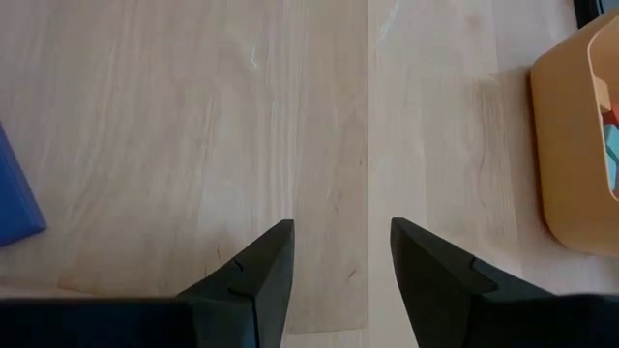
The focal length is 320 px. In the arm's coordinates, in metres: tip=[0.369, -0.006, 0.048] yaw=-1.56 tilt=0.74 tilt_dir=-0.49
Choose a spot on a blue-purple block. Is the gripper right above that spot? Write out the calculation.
Blue-purple block: pixel (15, 202)
Spot straight below the gripper: (285, 240)
Offset right in the image ≈ -0.105 m
Offset up in the image ≈ 0.007 m
Image right, in the arm's axes = (cos(yaw), sin(yaw)) = (cos(-1.56), sin(-1.56)) = (0.011, -1.000)
Image up, in the arm's axes = (-sin(yaw), cos(yaw)) = (1.000, 0.011)
Move = offset right × image right + offset up × image up = -0.105 × (0.011, -1.000) + 0.007 × (1.000, 0.011) = (0.006, 0.105) m
Goal = tip + move = (0.369, -0.006) + (0.006, 0.105) = (0.375, 0.099) m
Length of the move = √(0.006² + 0.105²) = 0.105 m
Lined up (within 0.02 m)? 0.105 ≥ 0.02, so no
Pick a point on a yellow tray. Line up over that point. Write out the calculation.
Yellow tray: pixel (571, 145)
Spot straight below the gripper: (285, 240)
Offset right in the image ≈ 0.222 m
Offset up in the image ≈ 0.078 m
Image right, in the arm's axes = (cos(yaw), sin(yaw)) = (cos(-1.56), sin(-1.56)) = (0.011, -1.000)
Image up, in the arm's axes = (-sin(yaw), cos(yaw)) = (1.000, 0.011)
Move = offset right × image right + offset up × image up = 0.222 × (0.011, -1.000) + 0.078 × (1.000, 0.011) = (0.080, -0.221) m
Goal = tip + move = (0.369, -0.006) + (0.080, -0.221) = (0.449, -0.227) m
Length of the move = √(0.080² + (-0.221)²) = 0.235 m
Already lined up (within 0.02 m)? 0.235 ≥ 0.02, so no
